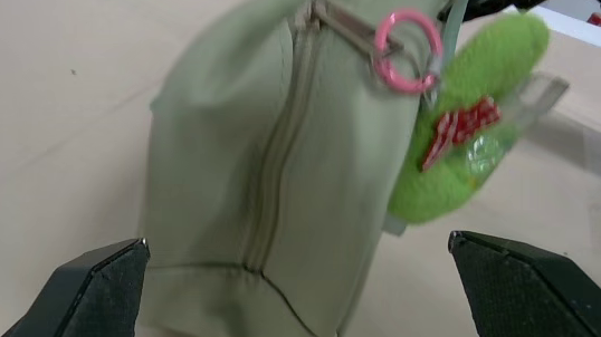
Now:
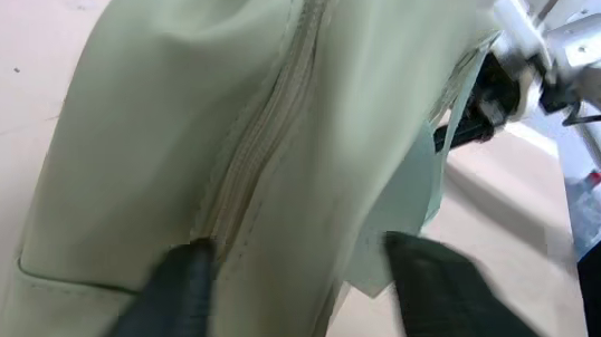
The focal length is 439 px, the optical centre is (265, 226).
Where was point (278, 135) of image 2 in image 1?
[281, 134]
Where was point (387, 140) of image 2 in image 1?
[360, 127]
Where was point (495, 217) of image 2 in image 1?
[525, 128]
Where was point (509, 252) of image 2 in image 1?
[540, 163]
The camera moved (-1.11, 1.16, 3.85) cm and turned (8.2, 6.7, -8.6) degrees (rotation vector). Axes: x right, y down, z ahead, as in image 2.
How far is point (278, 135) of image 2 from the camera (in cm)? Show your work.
In image 1: (281, 134)
Lens distortion: small
Corrected for the turn = (281, 134) rotated by (-8.2, -6.7, 8.6) degrees = (239, 197)
Shift in y = 197 - 135 = 62 px
Pixels from centre = 197 - 226 = -29 px
Depth = (focal length * move down - pixels from centre * move ahead) / shift = (439 * 1.16 - (-29) * 3.85) / 62 = (509.24 - (-111.65)) / 62 = 620.89 / 62 = 10.0 cm
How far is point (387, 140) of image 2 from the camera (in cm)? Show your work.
In image 1: (360, 127)
Lens distortion: small
Corrected for the turn = (360, 127) rotated by (-8.2, -6.7, 8.6) degrees = (315, 203)
Shift in x = 315 - 387 = -72 px
Pixels from centre = 315 - 265 = 50 px
Depth = (focal length * move right - pixels from centre * move ahead) / shift = (439 * (-1.11) - 50 * 3.85) / (-72) = (-487.29 - 192.5) / (-72) = -679.79 / (-72) = 9.4 cm
